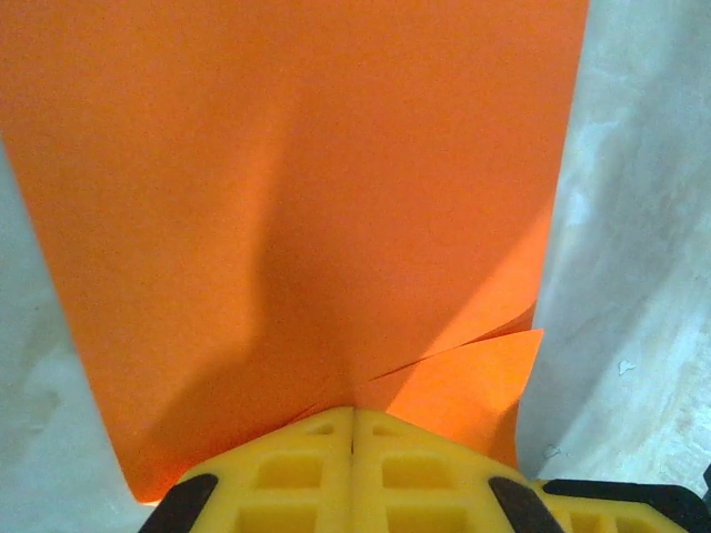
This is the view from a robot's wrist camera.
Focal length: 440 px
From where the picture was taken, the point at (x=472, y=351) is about 0.115 m away.
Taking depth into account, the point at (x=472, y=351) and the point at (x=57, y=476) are 0.092 m apart.
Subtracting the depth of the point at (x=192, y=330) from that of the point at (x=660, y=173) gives 0.086 m.
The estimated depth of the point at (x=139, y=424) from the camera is 0.067 m.
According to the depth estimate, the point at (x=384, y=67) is 0.077 m from the camera.
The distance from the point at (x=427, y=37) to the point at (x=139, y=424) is 0.083 m.
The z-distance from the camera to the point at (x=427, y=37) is 0.081 m.
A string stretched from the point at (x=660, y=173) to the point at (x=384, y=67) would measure 0.130 m.
